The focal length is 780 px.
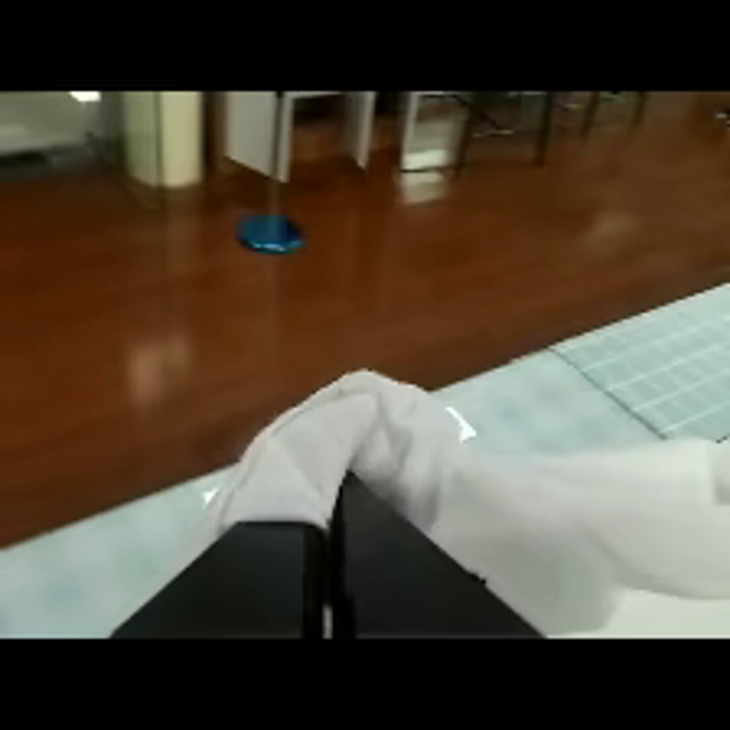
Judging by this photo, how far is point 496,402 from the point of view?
1091 millimetres

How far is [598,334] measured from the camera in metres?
1.249

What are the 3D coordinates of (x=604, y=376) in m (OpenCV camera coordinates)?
(0.393, -0.002, 1.165)

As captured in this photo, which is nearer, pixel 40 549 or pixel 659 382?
pixel 40 549

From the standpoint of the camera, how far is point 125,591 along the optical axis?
2.606ft

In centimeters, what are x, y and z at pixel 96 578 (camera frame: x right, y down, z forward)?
(-25.0, 20.7, 80.3)

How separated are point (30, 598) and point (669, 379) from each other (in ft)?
3.030

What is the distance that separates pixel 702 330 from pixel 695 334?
18 mm

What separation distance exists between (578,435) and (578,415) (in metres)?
0.042

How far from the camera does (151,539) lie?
84.8cm

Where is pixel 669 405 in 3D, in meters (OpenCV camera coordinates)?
(0.475, 0.041, 1.129)

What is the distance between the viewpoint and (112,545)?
2.741 ft

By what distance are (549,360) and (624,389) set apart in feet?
0.378

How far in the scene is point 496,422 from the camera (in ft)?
3.477

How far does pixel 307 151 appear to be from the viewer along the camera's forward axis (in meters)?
2.434

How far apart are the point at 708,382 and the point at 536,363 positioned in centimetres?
26.7

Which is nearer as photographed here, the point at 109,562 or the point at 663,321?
the point at 109,562

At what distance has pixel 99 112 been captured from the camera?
2129mm

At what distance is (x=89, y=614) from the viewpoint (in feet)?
2.535

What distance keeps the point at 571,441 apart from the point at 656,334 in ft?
1.123
